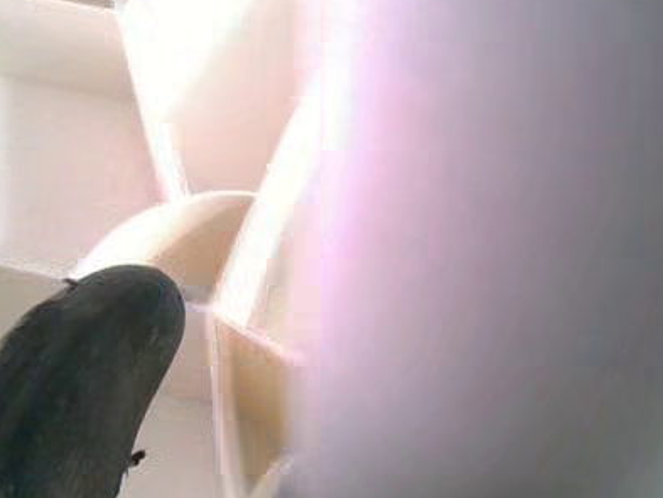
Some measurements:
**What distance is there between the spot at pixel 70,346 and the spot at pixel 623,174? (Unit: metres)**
approximately 0.057 m

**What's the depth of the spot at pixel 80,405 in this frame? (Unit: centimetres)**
approximately 6.7 cm

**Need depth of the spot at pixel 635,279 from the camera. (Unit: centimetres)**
approximately 6.7 cm

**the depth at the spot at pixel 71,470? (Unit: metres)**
approximately 0.064 m

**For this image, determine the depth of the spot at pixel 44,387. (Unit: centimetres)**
approximately 6.5 cm

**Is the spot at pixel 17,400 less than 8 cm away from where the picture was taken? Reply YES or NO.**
YES

